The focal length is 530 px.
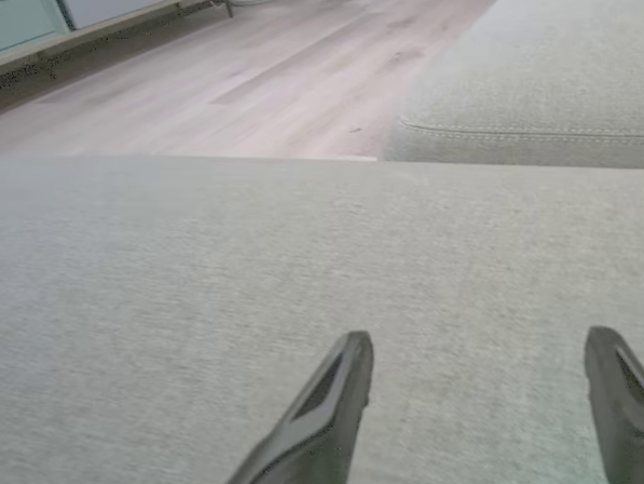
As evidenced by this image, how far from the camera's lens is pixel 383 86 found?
168.2 centimetres

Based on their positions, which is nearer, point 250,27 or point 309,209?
point 309,209

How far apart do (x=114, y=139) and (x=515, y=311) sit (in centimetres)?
167.5

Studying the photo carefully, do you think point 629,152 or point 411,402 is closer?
point 411,402

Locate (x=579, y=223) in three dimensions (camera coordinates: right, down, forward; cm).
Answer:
(10.9, -1.0, 21.2)

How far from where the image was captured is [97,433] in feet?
0.56

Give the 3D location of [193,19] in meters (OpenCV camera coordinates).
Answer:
(-0.634, -1.146, 3.175)

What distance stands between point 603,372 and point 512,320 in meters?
0.08

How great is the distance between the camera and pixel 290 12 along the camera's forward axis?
2.94 m

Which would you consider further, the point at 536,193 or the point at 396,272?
the point at 536,193

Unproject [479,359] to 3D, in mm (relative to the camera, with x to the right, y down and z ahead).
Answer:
(47, 35, 154)

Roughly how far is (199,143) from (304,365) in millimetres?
1438

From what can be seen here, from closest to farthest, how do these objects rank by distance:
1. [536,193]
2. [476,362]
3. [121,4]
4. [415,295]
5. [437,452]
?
[437,452] → [476,362] → [415,295] → [536,193] → [121,4]

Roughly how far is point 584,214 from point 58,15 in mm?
2427

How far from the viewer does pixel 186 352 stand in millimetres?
193

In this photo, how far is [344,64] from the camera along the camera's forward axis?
197.6 cm

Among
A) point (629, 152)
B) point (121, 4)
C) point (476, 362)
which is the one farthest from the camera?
point (121, 4)

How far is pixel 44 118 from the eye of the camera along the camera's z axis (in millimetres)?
2005

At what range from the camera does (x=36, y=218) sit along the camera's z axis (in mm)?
332

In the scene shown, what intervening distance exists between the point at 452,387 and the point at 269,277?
98mm

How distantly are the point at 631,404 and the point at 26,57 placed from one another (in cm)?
252.5

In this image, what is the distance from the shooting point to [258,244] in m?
0.25

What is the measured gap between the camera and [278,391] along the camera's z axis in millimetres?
165
